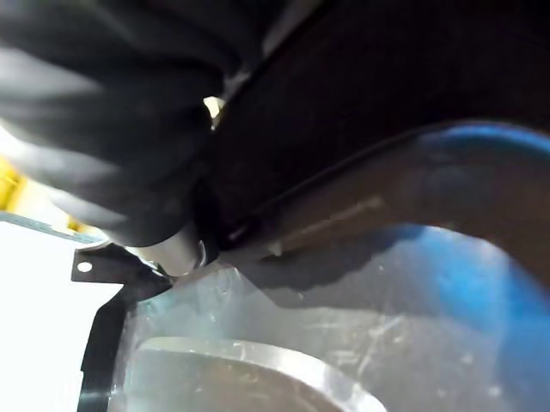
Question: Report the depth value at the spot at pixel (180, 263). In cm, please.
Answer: The depth is 10.6cm.

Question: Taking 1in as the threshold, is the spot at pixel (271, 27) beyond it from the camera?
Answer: Yep

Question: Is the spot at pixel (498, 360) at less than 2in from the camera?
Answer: Nope

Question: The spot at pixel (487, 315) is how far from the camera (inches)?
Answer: Maybe 2.6in.

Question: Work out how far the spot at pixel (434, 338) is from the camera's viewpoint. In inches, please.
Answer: Its depth is about 2.9in.

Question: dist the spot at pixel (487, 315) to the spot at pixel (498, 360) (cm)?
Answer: 1.0cm

